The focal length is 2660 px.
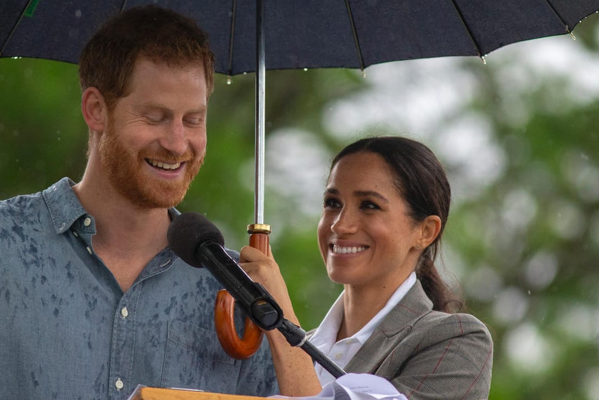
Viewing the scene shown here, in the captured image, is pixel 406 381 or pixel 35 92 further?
pixel 35 92

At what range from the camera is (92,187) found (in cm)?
675

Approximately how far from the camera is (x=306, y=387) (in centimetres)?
649

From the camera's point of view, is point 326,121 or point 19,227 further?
point 326,121

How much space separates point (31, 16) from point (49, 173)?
8.21 m

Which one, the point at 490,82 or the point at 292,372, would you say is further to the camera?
the point at 490,82

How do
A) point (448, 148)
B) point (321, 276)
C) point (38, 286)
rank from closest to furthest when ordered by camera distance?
point (38, 286) < point (321, 276) < point (448, 148)

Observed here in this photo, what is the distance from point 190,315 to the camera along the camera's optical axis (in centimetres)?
663

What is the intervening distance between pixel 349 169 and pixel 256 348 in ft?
6.72

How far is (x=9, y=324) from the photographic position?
6173mm

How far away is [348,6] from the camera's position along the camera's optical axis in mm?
8278

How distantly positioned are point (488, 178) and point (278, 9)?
14262 mm

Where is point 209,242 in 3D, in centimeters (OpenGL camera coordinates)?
(-20, -10, -591)

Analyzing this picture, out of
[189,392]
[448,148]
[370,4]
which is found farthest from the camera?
[448,148]

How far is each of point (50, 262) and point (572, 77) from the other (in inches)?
661

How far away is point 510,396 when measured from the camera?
61.4ft

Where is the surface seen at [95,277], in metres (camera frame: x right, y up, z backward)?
(-0.50, -0.19, -6.49)

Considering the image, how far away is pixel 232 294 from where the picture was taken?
5.54m

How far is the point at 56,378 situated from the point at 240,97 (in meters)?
14.4

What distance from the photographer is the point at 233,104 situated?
66.6ft

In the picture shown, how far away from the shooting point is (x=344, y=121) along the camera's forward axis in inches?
879

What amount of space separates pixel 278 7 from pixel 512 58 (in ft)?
50.3

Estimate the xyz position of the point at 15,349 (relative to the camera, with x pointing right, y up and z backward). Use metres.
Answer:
(-0.66, -0.35, -6.16)
